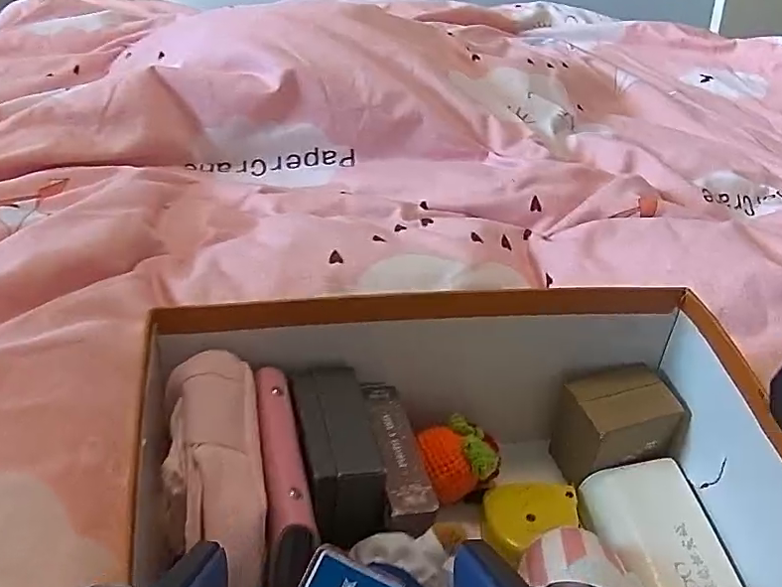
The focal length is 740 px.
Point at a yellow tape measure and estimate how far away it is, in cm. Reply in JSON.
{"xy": [528, 515], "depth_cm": 39.0}
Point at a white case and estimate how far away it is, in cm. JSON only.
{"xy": [657, 533], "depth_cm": 36.5}
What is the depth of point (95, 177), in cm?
63.9
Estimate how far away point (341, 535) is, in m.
0.359
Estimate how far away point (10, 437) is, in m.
0.329
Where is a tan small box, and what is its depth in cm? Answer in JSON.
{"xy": [622, 414], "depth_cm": 39.2}
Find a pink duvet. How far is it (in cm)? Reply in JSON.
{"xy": [339, 196], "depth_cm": 63.3}
